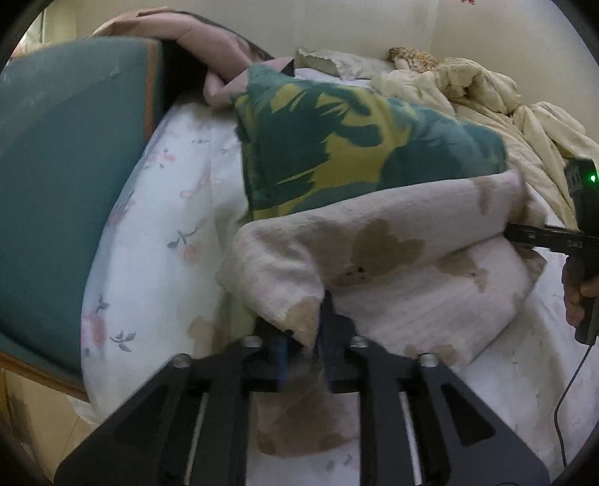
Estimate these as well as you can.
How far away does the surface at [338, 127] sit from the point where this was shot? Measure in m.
about 0.104 meters
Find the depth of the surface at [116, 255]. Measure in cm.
about 14.1 centimeters
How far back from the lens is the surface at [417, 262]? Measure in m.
about 0.111 meters
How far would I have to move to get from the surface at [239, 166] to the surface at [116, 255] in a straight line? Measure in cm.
about 16.5 centimeters
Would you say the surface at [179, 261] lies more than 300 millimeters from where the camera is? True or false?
false
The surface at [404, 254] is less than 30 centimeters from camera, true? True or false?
true
